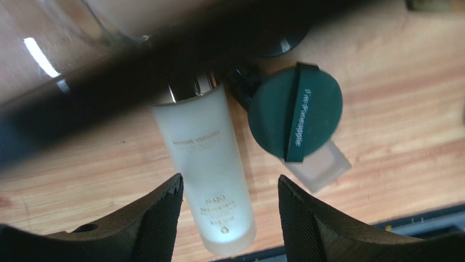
The side offset from the fingertips to the dark green disc near (295, 113) works out to 3 centimeters to the right.
The horizontal offset in the image from the tool tip to the pale flat tube near (322, 169) is 6 centimeters to the right.
Relative to my fingers, the frosted cream bottle near (207, 172) is on my left.
